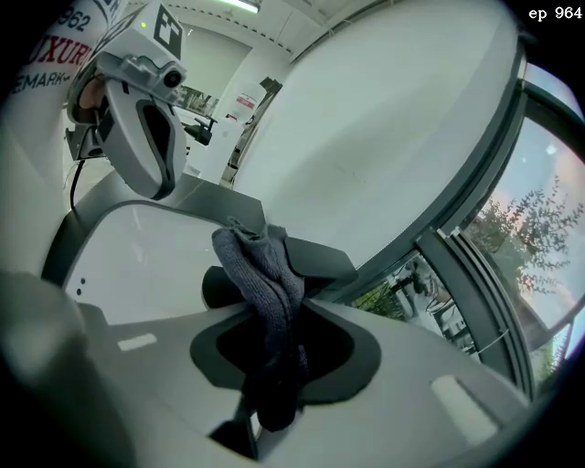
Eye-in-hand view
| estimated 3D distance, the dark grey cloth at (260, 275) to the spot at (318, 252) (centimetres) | 6.7 |
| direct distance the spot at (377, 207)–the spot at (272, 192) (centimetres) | 43.0 |
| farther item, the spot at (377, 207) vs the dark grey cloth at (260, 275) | spot at (377, 207) |
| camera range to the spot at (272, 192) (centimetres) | 57.0 |
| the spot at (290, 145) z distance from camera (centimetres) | 57.7 |
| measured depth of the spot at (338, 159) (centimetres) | 30.5 |
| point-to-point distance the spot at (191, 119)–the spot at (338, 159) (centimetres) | 426.8 |
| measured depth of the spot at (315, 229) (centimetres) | 30.6 |
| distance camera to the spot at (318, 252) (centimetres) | 13.7 |
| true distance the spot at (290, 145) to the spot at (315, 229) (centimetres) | 47.6 |
